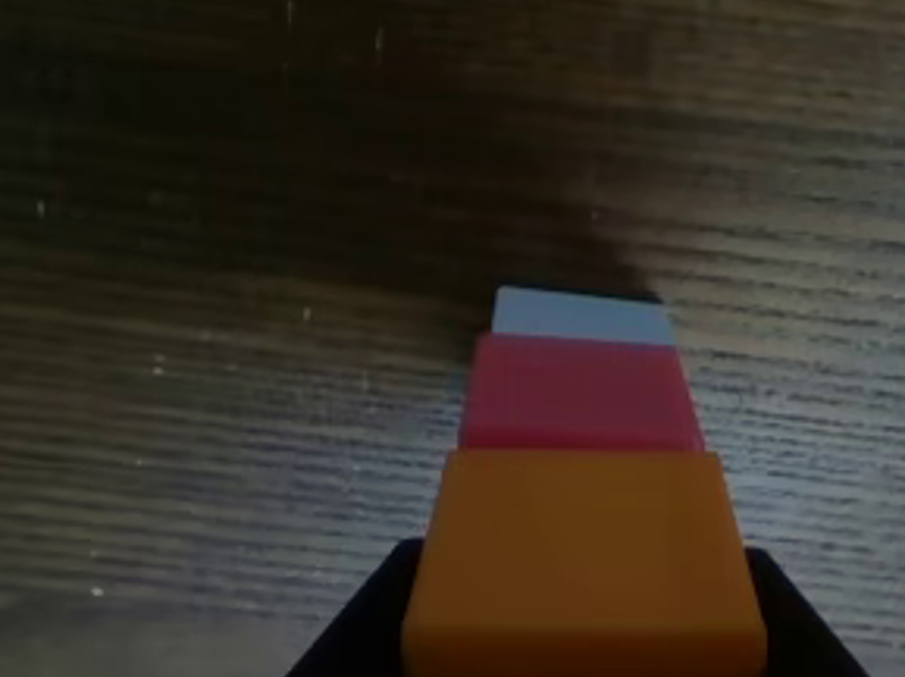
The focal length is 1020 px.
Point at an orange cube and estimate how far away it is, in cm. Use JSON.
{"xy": [580, 622], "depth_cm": 7.5}
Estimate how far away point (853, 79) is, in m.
0.15
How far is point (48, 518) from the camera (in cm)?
16.3
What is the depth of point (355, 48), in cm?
14.6
